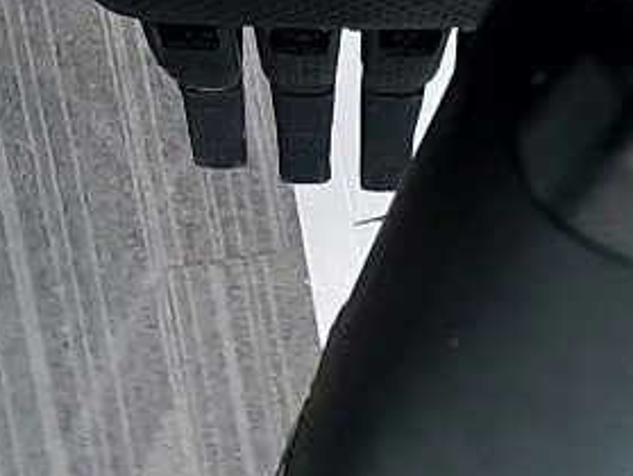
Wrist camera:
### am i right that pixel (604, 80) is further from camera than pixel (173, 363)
no

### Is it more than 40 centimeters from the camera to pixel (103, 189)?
yes

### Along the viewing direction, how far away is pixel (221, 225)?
70.9 centimeters

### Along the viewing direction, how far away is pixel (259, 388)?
71.2 centimeters

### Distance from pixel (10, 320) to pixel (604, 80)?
66.1 centimeters

